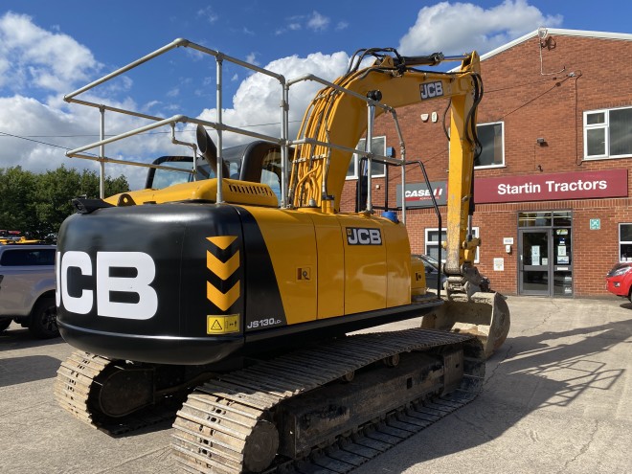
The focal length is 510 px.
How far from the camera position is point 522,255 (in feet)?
51.3

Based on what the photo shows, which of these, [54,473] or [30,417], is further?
[30,417]

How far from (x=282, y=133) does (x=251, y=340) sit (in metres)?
1.65

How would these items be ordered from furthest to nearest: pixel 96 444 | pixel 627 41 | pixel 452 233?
pixel 627 41 → pixel 452 233 → pixel 96 444

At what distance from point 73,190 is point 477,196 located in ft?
94.1

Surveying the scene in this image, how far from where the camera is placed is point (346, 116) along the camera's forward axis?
5.29 m

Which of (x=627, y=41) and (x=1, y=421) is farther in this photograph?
(x=627, y=41)

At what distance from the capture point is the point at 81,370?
15.0 ft

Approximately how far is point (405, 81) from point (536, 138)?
10.5 meters

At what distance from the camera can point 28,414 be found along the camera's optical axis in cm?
522

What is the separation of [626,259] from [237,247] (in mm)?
14327

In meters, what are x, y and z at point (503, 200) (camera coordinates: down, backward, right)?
(-1.13, -15.95, 5.83)

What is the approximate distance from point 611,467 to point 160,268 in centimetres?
372

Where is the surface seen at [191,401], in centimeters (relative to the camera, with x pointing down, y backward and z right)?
(115, -356, -87)

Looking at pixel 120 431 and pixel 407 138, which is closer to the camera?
pixel 120 431

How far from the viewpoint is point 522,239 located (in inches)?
617

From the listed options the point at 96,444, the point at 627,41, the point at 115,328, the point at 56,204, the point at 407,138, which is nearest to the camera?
the point at 115,328

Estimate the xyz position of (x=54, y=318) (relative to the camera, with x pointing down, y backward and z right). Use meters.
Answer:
(1.50, -9.42, -4.82)

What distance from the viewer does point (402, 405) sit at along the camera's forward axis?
485 centimetres

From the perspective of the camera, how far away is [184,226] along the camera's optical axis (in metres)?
3.36

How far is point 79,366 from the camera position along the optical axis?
465 cm

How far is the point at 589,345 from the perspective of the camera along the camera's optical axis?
28.0ft

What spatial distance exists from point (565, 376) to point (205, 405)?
16.8ft
